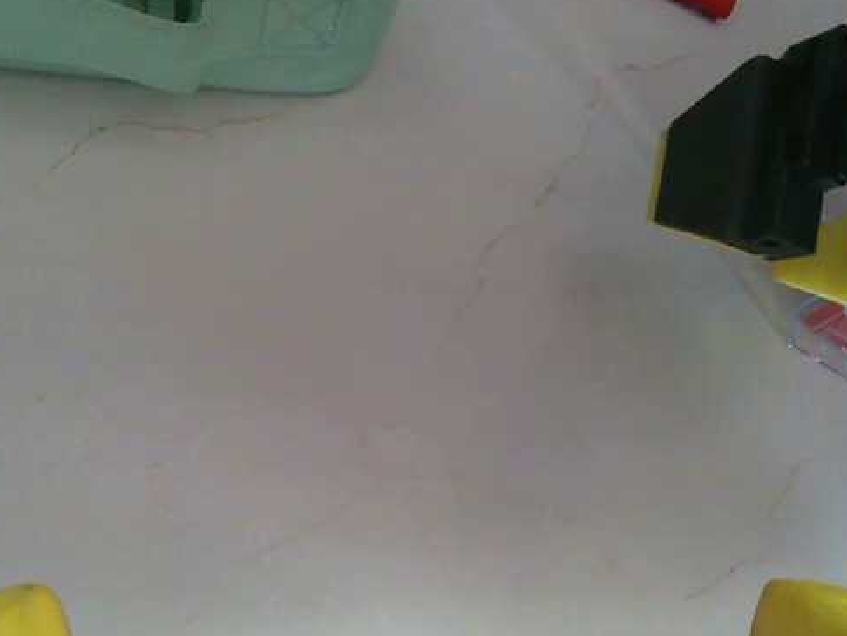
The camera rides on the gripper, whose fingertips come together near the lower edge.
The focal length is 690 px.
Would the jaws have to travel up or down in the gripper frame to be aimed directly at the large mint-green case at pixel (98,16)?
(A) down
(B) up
(B) up
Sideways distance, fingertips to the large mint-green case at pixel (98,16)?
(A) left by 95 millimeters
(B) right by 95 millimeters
(A) left by 95 millimeters
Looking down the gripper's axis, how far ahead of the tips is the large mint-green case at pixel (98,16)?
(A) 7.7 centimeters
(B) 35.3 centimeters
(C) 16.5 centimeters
(C) 16.5 centimeters
